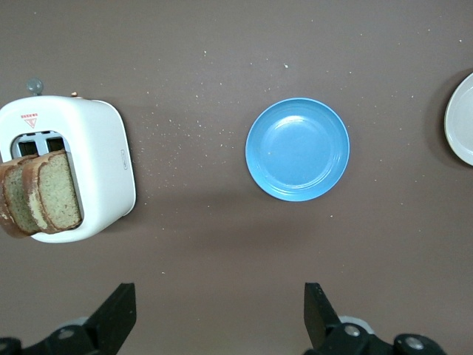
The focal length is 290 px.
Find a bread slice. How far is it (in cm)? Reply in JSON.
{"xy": [48, 185], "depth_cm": 37.2}
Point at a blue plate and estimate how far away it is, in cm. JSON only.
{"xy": [298, 142], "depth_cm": 55.9}
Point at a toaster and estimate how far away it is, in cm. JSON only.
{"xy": [41, 125], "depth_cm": 40.6}
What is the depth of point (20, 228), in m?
0.373
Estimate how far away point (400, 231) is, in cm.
59.8
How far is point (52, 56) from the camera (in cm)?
54.2
